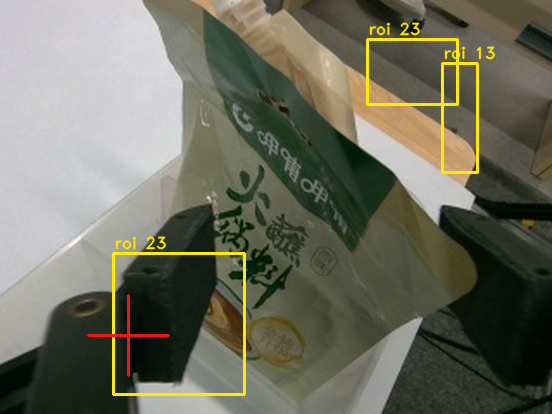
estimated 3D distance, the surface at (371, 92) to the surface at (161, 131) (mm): 240
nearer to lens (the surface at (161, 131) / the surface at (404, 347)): surface at (404, 347)
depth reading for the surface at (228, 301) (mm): 170
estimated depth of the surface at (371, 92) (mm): 415
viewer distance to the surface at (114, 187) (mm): 265
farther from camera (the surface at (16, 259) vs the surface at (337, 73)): surface at (16, 259)
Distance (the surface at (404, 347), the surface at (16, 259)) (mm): 245
